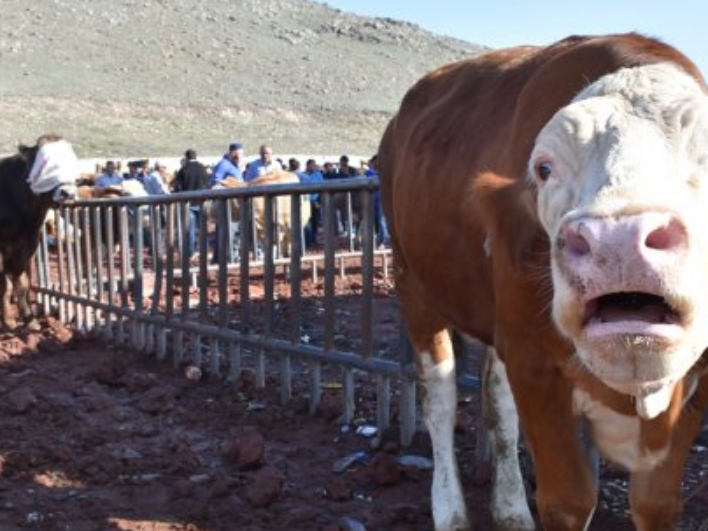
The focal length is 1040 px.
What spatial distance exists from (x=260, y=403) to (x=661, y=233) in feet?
16.7

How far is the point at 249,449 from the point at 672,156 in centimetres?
355

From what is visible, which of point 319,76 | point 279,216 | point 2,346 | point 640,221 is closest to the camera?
point 640,221

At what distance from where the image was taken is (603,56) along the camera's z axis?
3.30m

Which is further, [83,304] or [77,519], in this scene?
[83,304]

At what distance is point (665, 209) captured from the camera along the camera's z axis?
232 cm

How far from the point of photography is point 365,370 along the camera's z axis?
612 centimetres

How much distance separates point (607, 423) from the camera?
125 inches

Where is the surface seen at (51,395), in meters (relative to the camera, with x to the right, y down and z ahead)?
(-2.24, 0.96, 7.67)

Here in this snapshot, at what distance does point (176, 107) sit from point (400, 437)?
5792 cm

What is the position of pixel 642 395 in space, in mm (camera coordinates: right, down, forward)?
(771, 347, 2761)

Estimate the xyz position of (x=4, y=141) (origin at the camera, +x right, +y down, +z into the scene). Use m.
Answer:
(-14.62, -5.18, 43.95)

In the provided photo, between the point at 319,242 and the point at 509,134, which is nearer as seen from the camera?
the point at 509,134

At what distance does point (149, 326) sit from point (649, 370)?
7.16 m

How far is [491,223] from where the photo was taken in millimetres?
3195

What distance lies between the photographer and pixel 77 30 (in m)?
79.7

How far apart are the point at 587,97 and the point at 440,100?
1.98m

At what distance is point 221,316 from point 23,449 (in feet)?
6.76

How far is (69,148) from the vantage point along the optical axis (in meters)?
11.6

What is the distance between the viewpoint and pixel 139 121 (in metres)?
55.7

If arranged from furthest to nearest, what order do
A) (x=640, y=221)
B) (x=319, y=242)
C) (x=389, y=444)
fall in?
(x=319, y=242) → (x=389, y=444) → (x=640, y=221)

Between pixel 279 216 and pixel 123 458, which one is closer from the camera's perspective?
pixel 123 458

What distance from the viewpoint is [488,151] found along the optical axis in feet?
12.6
